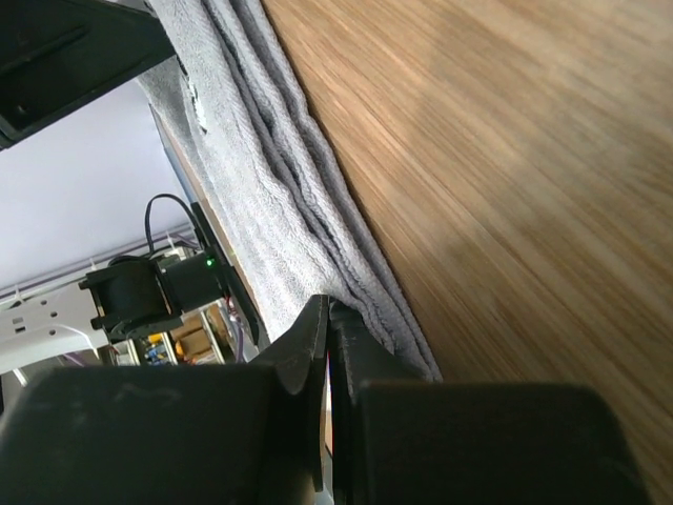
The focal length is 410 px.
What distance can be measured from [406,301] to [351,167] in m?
0.039

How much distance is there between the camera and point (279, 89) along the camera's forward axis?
0.122 meters

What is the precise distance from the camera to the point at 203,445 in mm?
31

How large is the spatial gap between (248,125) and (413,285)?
0.233ft

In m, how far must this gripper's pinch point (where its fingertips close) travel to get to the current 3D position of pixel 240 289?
0.327

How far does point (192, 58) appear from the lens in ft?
0.490

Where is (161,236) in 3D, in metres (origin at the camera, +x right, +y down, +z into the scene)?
(-0.363, -0.033, 0.842)

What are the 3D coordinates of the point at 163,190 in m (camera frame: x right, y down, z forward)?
(-0.329, -0.115, 0.774)

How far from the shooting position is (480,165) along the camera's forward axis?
0.222 feet

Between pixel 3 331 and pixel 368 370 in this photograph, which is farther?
pixel 3 331

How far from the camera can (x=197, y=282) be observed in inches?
19.00

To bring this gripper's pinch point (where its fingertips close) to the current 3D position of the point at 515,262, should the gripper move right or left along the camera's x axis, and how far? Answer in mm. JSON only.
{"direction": "right", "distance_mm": 33}

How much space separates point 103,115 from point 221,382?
27.88 inches

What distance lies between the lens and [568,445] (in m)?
0.031

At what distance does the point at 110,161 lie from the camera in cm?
67.6

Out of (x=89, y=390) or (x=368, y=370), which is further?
(x=368, y=370)

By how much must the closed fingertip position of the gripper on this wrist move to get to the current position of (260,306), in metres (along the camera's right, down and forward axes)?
(-0.039, 0.011, 0.072)

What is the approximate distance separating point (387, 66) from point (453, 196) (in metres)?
0.028

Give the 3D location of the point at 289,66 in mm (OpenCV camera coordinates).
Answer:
(-14, -54, 119)

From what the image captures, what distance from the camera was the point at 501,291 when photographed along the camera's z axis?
7.5cm

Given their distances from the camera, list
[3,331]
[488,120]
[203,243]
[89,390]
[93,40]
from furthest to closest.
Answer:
[203,243] > [3,331] > [93,40] > [488,120] > [89,390]

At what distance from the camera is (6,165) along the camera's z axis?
0.595 meters

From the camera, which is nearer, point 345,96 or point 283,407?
point 283,407

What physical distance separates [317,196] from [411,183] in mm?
37

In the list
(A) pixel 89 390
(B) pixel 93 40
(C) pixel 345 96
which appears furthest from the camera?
(B) pixel 93 40

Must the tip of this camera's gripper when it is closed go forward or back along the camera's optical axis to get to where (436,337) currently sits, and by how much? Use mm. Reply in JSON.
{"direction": "back", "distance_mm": 45}

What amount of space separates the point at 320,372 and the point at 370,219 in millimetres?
47
